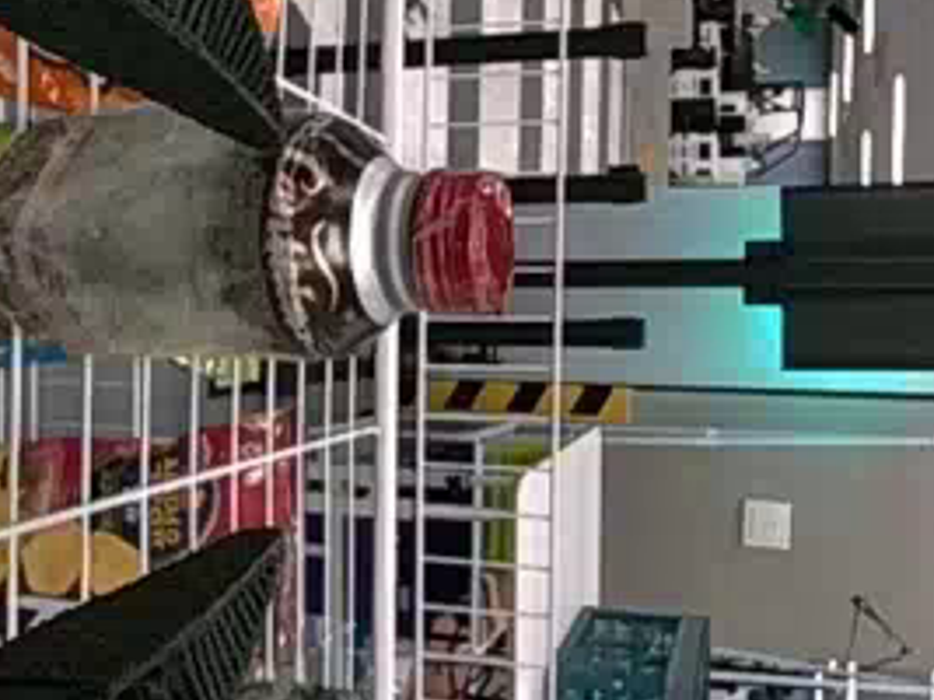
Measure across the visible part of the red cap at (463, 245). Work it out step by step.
Physical size ≈ 3.6 cm
Opposite edges: (463, 173), (463, 313)
Size in pixels = 313 − 173 = 140 px
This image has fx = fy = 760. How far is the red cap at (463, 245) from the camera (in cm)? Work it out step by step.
Distance from the camera = focal length × physical size / size in pixels = 760 × 3.6 / 140 = 19.5 cm
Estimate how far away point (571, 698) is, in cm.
121.7
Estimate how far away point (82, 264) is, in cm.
18.7
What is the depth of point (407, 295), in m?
0.198
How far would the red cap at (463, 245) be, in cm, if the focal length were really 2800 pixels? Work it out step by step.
Distance from the camera = focal length × physical size / size in pixels = 2800 × 3.6 / 140 = 72.0 cm
